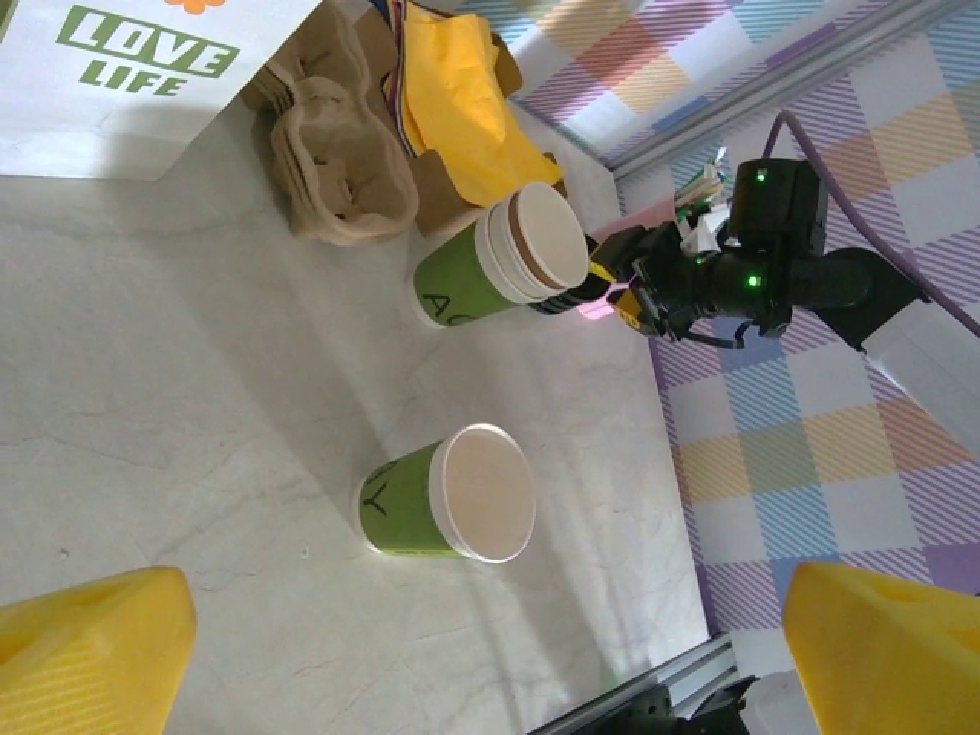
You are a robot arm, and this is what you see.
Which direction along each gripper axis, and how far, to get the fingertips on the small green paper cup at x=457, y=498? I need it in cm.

Left by 1.5 cm, down by 15.5 cm, forward by 22.2 cm

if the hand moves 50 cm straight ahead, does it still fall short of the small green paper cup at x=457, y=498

Nope

